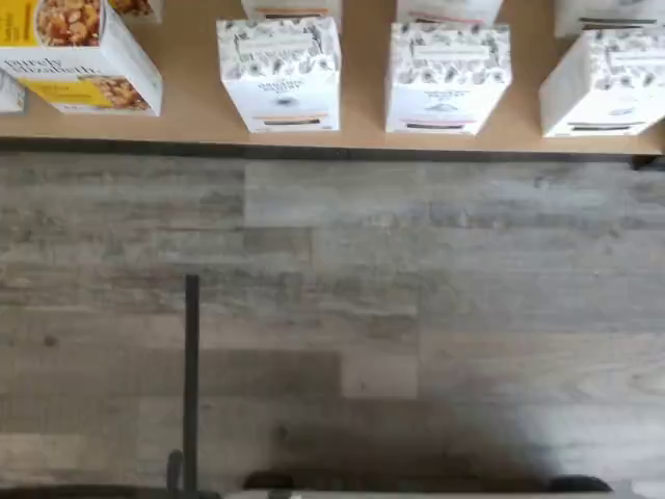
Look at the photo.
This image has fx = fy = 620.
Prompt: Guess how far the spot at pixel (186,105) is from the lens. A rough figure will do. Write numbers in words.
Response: eighty-three centimetres

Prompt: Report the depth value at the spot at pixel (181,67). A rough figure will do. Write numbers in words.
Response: eighty-four centimetres

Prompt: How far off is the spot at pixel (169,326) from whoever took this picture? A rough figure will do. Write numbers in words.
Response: eighty-eight centimetres

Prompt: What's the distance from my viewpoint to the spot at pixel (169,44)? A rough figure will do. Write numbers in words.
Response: eighty-four centimetres

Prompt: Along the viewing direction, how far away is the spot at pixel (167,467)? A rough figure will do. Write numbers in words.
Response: eighty-six centimetres

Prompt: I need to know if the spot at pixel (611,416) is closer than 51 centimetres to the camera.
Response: nope

